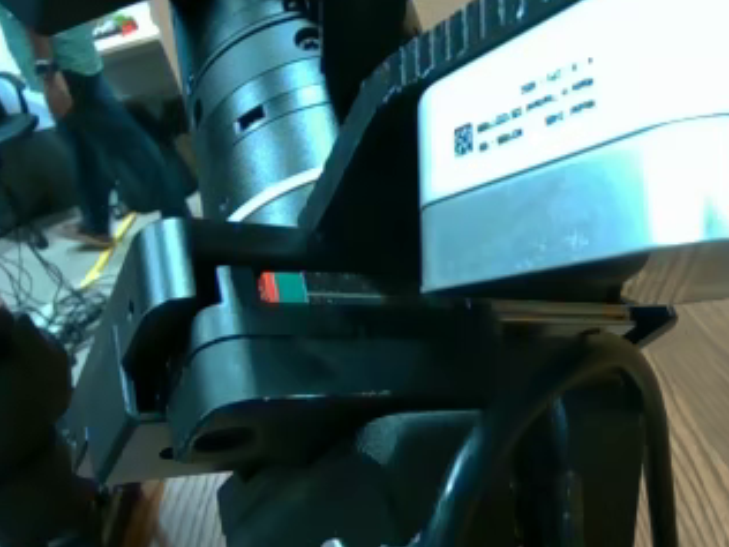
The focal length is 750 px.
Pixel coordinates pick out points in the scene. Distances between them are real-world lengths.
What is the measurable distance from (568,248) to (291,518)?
0.235ft

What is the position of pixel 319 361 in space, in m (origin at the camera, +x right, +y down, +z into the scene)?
(-0.005, 0.011, 0.094)

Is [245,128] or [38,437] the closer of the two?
[245,128]

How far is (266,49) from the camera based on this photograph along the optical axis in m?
0.148

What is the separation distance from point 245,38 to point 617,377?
9.5 cm

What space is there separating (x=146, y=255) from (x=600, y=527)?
0.075 m

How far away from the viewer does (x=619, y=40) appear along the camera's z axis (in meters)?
0.062

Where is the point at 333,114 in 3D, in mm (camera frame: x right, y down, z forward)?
(-5, -29, 142)

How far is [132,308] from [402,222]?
0.125ft

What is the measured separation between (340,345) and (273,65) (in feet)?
0.230

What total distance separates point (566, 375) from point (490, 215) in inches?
1.57

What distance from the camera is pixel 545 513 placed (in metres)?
0.104

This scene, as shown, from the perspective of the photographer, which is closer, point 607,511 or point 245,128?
point 607,511

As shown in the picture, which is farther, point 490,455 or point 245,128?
point 245,128

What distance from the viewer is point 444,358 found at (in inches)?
4.04

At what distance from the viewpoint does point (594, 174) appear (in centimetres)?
6.3

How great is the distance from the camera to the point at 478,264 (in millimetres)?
74

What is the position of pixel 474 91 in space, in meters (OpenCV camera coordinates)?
(0.011, -0.018, 0.076)

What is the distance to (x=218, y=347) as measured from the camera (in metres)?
0.092

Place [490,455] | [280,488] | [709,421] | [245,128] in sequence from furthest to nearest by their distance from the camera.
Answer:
[709,421] > [245,128] > [280,488] > [490,455]

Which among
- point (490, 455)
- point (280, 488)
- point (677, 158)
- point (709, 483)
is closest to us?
point (677, 158)

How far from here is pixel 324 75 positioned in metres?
0.144

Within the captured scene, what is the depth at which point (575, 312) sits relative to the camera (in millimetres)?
121
